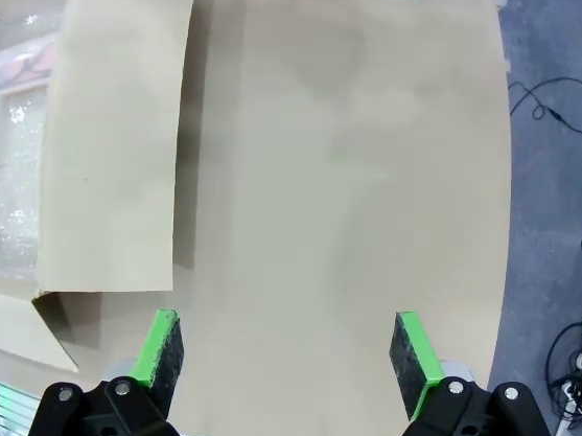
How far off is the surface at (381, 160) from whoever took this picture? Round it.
36 cm.
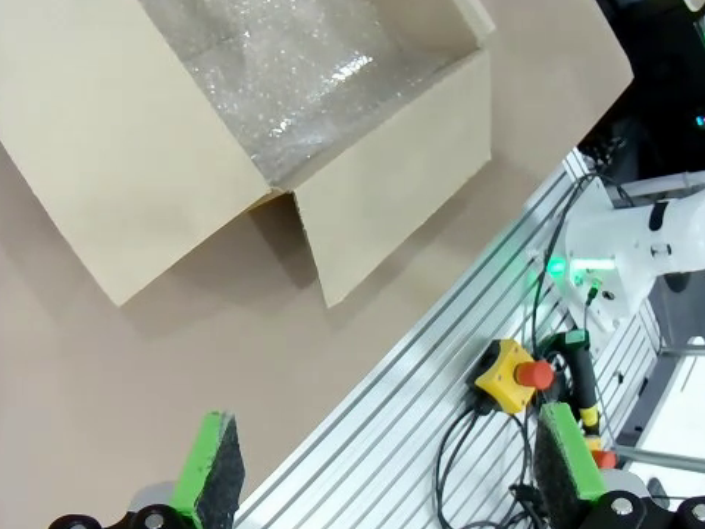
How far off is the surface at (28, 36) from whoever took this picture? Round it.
29 cm.
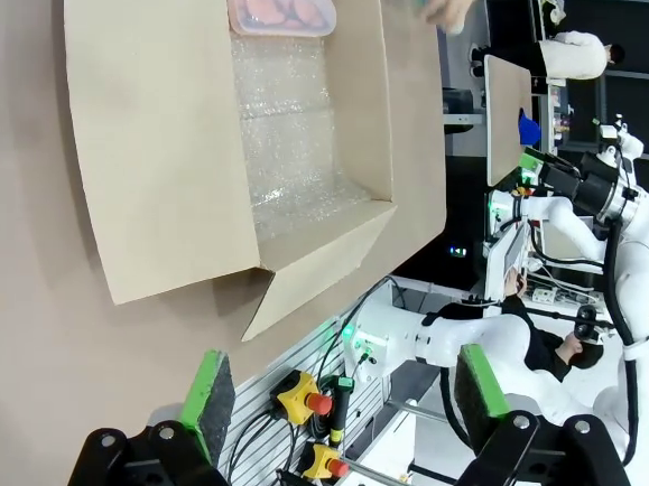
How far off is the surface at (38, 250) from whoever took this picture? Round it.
28 cm.
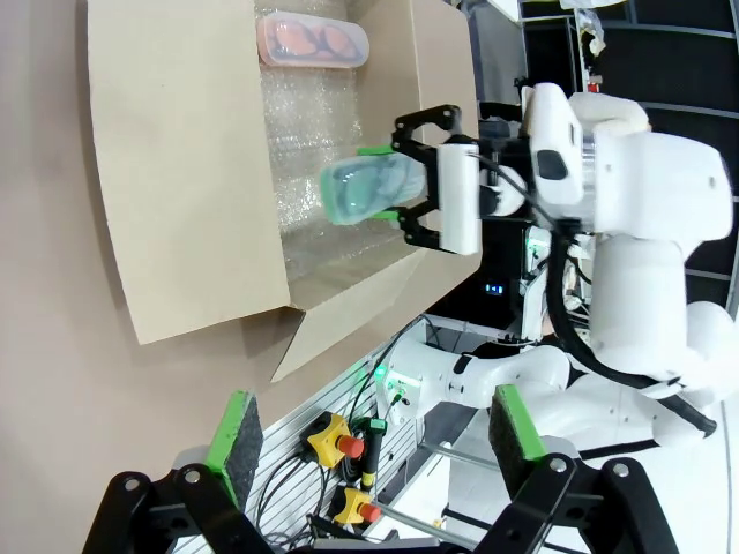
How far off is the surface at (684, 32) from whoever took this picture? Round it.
287 cm.
